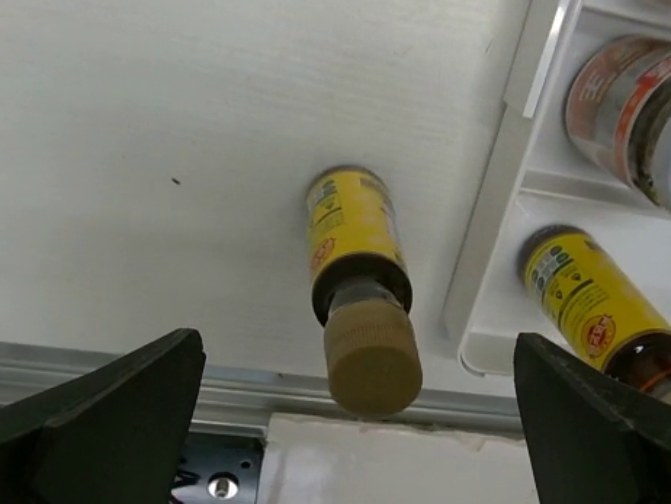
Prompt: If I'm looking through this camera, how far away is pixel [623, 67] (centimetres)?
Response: It's about 23.2 centimetres away.

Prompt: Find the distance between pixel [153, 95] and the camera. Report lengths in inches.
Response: The depth is 10.9 inches.

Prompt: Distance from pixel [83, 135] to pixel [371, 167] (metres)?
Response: 0.140 metres or so.

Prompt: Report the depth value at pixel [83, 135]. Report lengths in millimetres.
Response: Maybe 283 millimetres.

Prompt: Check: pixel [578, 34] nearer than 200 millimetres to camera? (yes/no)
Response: no

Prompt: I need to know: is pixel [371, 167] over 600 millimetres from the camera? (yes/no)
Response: no

